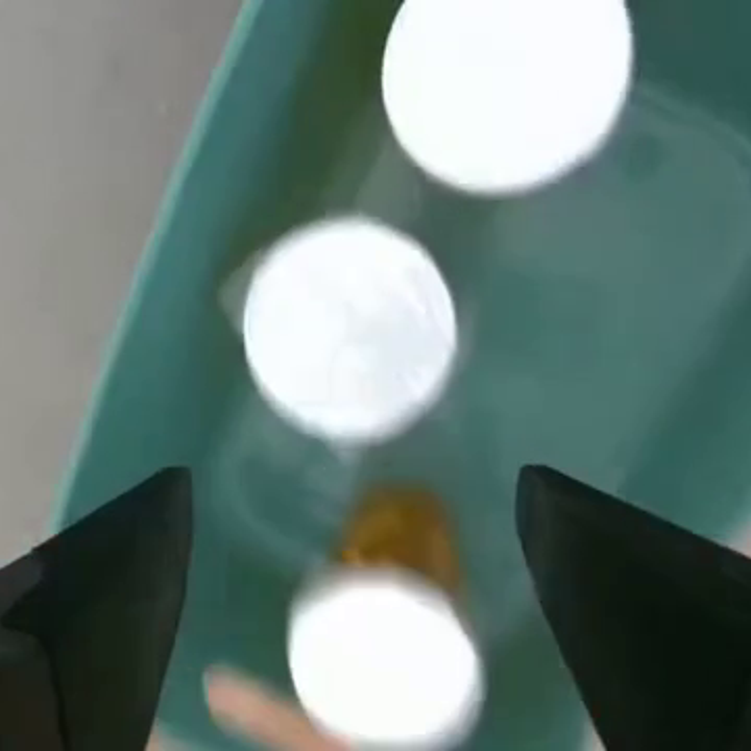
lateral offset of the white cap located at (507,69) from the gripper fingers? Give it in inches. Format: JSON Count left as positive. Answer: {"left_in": -1.1}
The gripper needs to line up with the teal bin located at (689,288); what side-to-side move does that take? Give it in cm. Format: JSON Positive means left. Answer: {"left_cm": -9.6}
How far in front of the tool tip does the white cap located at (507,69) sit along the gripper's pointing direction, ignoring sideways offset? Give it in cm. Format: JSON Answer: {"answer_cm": 3.5}
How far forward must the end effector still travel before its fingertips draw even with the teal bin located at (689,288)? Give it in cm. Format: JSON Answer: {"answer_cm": 8.3}
